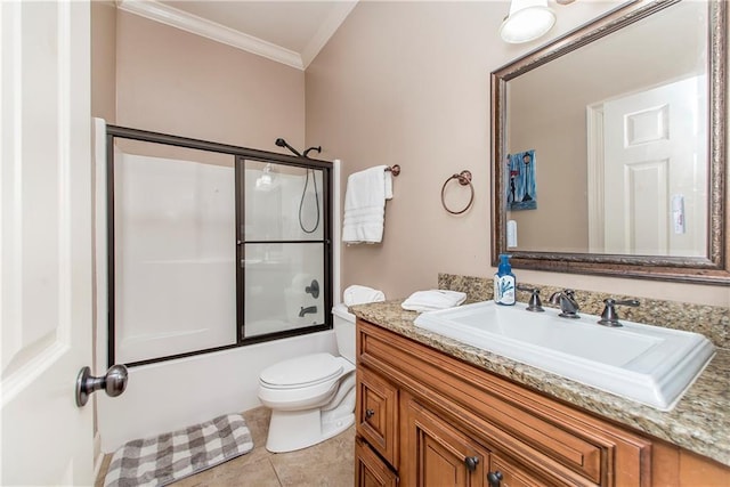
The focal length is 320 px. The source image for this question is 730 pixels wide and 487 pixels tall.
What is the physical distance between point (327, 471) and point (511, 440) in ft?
3.96

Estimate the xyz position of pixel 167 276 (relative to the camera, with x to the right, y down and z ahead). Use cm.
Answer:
(-141, 24, 228)

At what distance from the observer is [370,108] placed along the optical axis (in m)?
2.05

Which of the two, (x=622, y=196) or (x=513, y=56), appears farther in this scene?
(x=513, y=56)

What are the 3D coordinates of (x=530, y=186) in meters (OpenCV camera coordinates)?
(0.64, -0.22, 1.23)

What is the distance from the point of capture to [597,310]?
1009mm

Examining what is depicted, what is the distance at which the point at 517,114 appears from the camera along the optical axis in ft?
4.11

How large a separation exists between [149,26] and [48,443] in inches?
116

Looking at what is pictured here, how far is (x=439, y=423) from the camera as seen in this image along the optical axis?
0.88m

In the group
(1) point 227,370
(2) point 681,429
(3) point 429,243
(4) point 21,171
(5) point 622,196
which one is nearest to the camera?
(4) point 21,171

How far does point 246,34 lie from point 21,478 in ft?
10.2

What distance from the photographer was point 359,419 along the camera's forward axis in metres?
1.22

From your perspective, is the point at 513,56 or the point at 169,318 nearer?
the point at 513,56

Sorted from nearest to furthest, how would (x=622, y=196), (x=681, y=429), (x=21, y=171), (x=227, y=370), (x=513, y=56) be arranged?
(x=21, y=171), (x=681, y=429), (x=622, y=196), (x=513, y=56), (x=227, y=370)

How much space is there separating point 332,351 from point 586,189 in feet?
6.33

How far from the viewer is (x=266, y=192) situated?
7.81ft

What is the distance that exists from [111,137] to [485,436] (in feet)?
7.04

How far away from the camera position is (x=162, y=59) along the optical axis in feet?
7.93

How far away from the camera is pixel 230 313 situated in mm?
2244

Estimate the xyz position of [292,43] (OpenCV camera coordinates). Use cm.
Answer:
(-63, -173, 277)

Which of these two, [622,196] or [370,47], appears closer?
[622,196]

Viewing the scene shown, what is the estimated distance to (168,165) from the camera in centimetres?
235

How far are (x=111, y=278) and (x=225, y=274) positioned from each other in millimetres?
725
